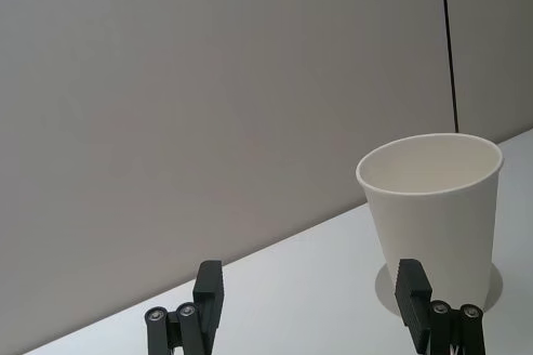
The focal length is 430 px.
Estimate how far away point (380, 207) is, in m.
0.255
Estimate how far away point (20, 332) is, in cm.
37.5
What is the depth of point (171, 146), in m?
0.375
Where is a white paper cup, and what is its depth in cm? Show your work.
Location: (431, 210)
Edges: (371, 212), (494, 223)
Apparent size = sqrt((494 - 371)^2 + (223 - 212)^2) = 123 px
Real size: about 7.3 cm
Depth = focal length * real size / apparent size = 430 * 7.3 / 123 = 25.5 cm
